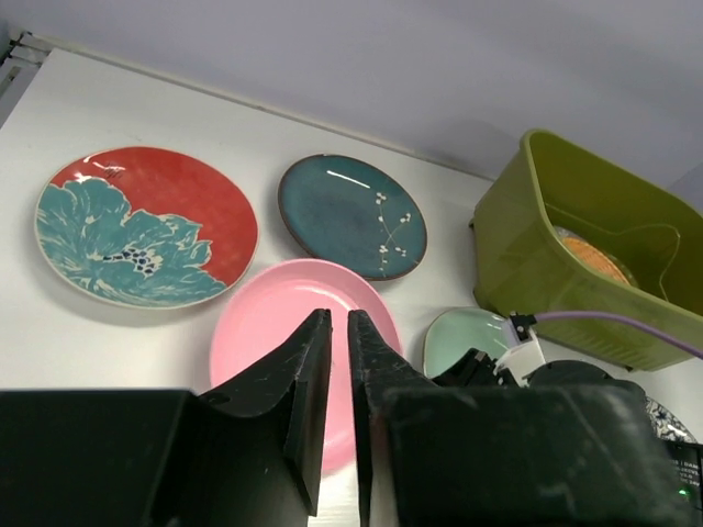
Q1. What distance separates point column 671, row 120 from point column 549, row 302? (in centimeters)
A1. Around 49.4 cm

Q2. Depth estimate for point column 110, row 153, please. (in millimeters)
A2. Around 471 mm

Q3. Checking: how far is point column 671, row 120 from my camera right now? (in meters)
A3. Around 0.750 m

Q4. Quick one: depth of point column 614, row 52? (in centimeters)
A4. Around 64.1 cm

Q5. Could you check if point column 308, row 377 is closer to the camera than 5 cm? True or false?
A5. False

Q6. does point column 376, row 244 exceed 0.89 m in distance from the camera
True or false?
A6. False

